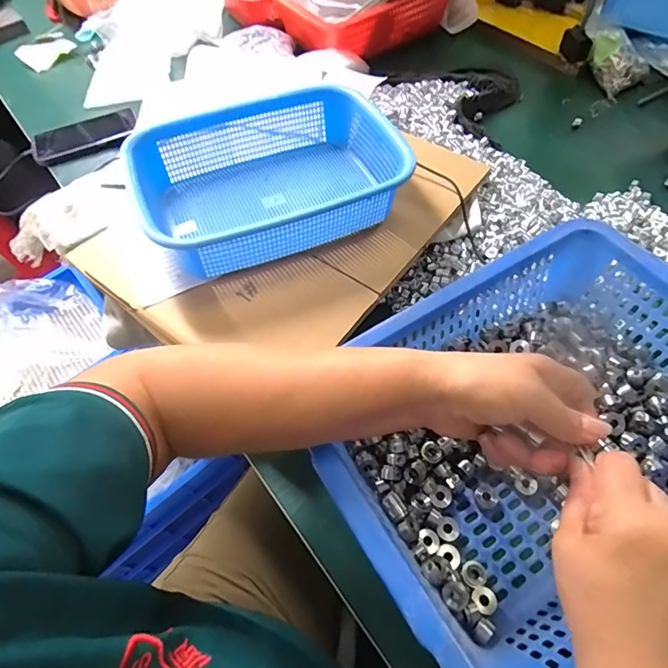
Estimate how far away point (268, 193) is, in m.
0.459
